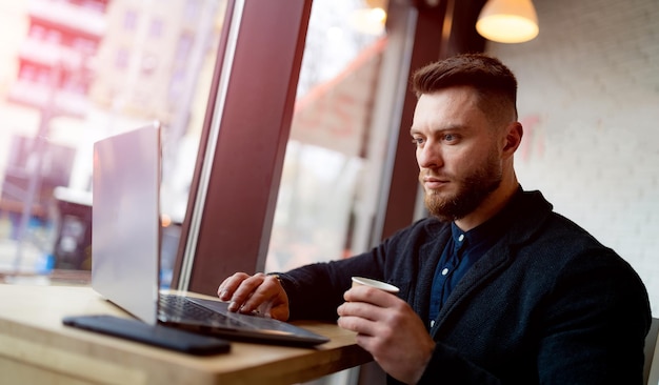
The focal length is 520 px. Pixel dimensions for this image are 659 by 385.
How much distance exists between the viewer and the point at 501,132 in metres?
1.54

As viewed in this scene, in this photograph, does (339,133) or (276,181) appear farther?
(339,133)

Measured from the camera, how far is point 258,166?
196 cm

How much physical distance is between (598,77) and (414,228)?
1.71 meters

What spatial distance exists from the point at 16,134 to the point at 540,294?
1.48 m

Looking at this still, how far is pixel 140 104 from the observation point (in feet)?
6.12

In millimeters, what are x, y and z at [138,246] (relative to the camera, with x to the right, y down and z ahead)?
(-302, 86, 817)

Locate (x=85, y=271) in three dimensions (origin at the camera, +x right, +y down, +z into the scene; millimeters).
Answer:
(-814, 265, 1727)

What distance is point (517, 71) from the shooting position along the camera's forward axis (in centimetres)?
319

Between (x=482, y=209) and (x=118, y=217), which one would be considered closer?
(x=118, y=217)

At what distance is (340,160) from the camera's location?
3.15m

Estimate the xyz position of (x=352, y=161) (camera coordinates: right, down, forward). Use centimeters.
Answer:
(14, -19, 321)

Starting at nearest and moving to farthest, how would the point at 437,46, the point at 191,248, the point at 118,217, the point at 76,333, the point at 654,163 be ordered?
1. the point at 76,333
2. the point at 118,217
3. the point at 191,248
4. the point at 654,163
5. the point at 437,46

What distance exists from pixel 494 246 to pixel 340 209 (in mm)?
1884

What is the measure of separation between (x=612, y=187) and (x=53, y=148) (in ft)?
8.05

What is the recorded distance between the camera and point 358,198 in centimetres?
320

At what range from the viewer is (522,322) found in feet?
3.82

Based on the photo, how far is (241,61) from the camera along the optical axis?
2.01 m

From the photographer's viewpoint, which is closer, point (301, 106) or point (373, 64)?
point (301, 106)

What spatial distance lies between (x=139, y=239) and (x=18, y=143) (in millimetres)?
946

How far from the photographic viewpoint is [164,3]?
6.24 ft

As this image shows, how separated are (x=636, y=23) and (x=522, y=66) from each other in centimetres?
65

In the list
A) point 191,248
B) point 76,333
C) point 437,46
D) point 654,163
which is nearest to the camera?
point 76,333
